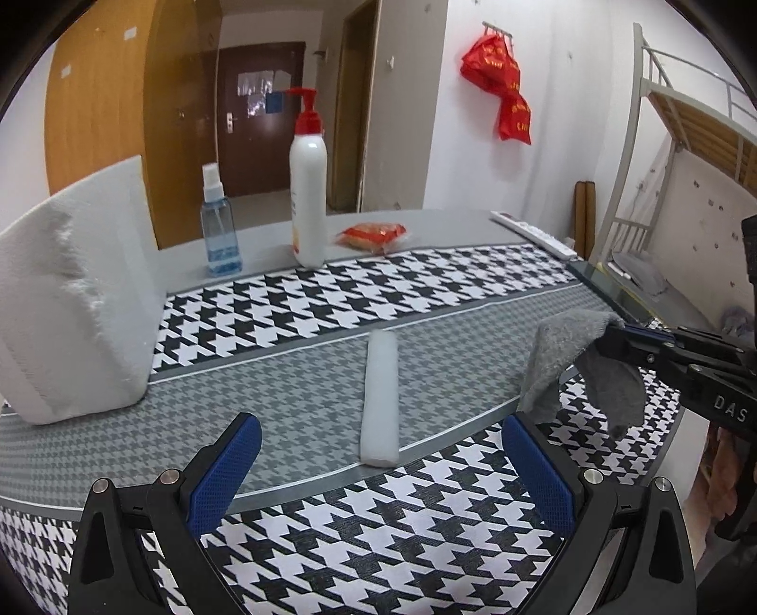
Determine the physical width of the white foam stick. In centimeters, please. roughly 2.2 cm
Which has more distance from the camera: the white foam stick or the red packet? the red packet
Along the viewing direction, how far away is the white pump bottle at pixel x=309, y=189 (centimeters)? roughly 25.8 cm
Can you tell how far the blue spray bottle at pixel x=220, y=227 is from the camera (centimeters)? roughly 26.7 cm
